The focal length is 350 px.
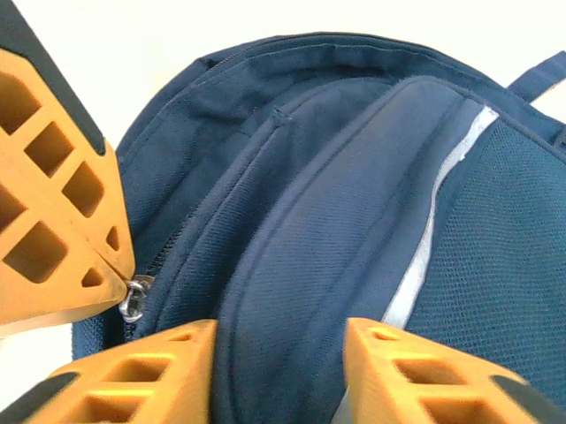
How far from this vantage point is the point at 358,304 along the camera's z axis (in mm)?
109

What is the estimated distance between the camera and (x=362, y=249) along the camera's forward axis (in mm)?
119

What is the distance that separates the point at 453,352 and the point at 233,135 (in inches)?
4.99

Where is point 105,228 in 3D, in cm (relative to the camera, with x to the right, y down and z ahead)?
(-4.4, 0.5, 8.6)

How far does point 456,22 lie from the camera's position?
336 mm

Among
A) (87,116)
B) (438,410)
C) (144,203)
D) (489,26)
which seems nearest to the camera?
(438,410)

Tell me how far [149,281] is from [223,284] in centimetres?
2.2

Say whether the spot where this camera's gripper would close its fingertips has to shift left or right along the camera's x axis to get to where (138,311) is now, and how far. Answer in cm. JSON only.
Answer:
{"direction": "left", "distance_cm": 4.0}

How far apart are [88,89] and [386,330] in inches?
10.13

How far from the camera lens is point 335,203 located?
118 millimetres

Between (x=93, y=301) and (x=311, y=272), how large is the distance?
59 millimetres

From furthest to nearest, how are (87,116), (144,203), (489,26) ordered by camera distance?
(489,26) > (144,203) > (87,116)

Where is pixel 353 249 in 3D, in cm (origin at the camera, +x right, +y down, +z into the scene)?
(2.4, 1.3, 11.7)

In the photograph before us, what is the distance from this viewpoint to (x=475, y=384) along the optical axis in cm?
6.0

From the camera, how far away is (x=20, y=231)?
0.065m

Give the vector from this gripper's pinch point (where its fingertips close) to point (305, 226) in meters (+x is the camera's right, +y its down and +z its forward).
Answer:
(0.007, -0.029, 0.016)

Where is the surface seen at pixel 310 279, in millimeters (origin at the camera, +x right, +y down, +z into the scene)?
(9, 21, 106)

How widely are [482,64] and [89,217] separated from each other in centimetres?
35.7

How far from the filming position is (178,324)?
0.096m

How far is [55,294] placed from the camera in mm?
70

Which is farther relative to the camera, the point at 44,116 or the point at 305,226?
the point at 305,226

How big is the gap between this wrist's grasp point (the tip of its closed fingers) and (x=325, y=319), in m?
0.016

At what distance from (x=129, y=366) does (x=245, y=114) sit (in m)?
0.120

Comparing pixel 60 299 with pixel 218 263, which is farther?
pixel 218 263

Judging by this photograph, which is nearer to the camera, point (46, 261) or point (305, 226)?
point (46, 261)

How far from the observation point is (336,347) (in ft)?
0.334

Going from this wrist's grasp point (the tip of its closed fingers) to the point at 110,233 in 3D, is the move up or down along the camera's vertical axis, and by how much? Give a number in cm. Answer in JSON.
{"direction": "up", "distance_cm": 2.8}
